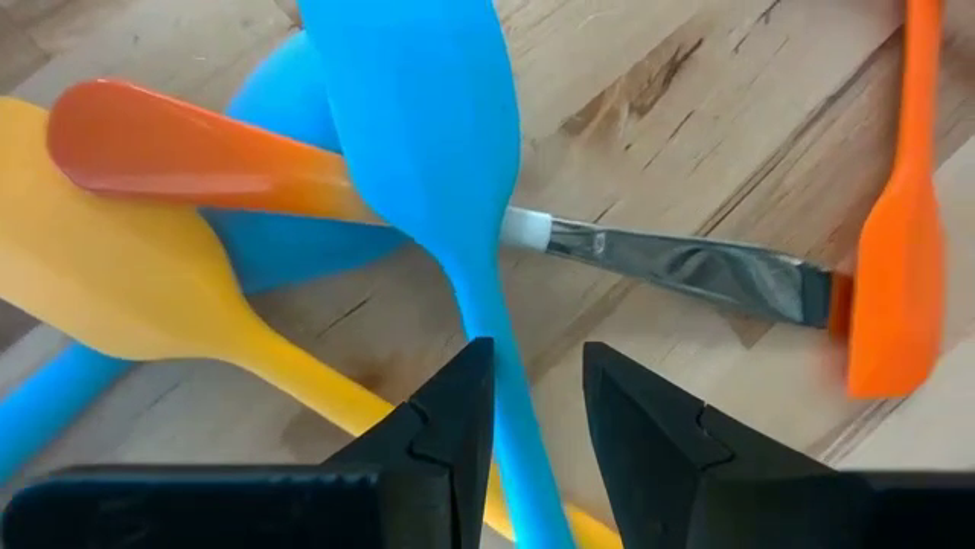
1. Splitting the image with a vertical line between the yellow spatula at 113,264 and the blue spatula at 415,55, is the yellow spatula at 113,264 in the right or left part?
left
2. Coming at the blue spatula at 415,55 from the same side as the yellow spatula at 113,264: is that the right or left in the camera image?
left
3. In the camera view, which side of the blue handle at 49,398, right or left, faces away from the gripper?
left
4. Compared with the blue spatula at 415,55, does the yellow spatula at 113,264 have more room between it and the photo's top edge?
yes
